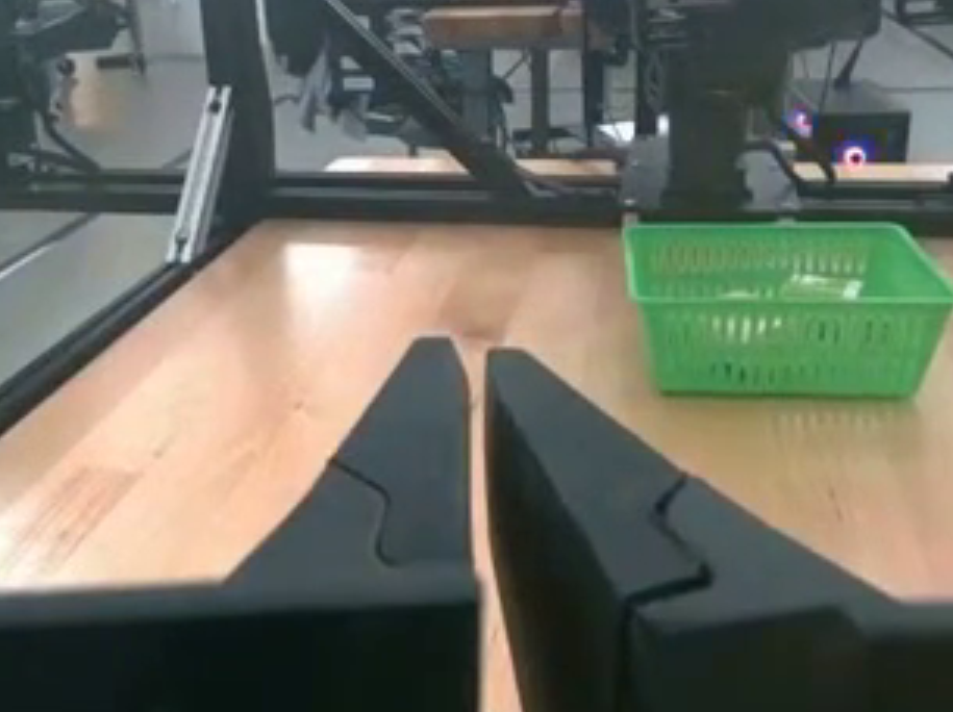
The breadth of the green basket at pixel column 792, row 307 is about 14.0 cm.
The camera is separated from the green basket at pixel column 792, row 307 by 47.5 cm.
